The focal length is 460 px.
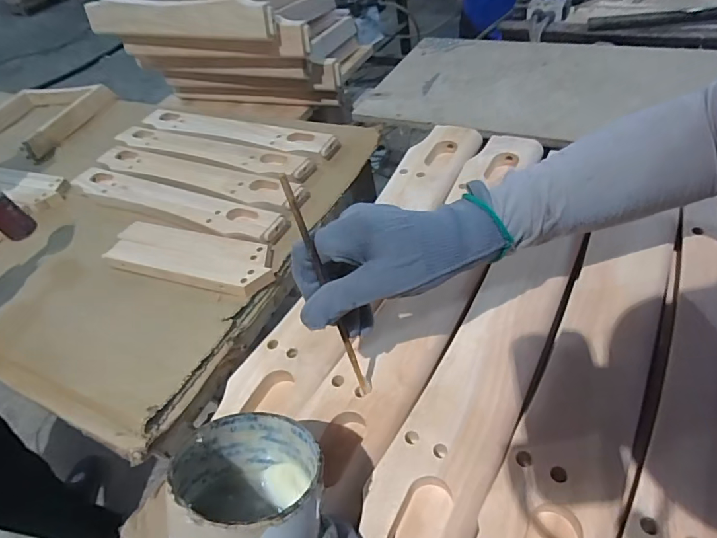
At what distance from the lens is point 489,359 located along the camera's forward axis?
0.363m

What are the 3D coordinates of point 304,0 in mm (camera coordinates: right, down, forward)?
(-125, -618, 1056)

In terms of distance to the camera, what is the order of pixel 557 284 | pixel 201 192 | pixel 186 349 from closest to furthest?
pixel 557 284 < pixel 186 349 < pixel 201 192

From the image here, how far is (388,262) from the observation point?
0.278m

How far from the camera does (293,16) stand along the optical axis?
105.2 centimetres

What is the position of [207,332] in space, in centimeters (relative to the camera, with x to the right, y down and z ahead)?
(-19.8, 8.4, 60.5)

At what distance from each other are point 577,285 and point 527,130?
0.894 ft

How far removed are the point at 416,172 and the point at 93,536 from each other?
1.287 metres

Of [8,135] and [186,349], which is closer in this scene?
[186,349]

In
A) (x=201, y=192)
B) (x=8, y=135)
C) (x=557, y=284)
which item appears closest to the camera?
(x=557, y=284)

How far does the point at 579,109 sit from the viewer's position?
0.608 metres

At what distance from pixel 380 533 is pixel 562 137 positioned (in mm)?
491

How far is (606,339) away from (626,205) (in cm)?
10.8

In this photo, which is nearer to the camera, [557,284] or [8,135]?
[557,284]

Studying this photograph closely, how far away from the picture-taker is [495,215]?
11.39 inches

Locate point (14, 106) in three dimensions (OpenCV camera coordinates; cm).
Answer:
(-100.1, -47.1, 133.5)

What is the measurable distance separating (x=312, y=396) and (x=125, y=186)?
69.9cm

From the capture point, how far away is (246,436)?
11.36 inches

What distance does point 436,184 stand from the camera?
20.93 inches

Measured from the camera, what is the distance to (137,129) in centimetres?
103.7

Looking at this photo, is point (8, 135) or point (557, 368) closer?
point (557, 368)

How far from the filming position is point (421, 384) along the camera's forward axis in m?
0.365

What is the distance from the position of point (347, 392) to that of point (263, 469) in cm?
9.2
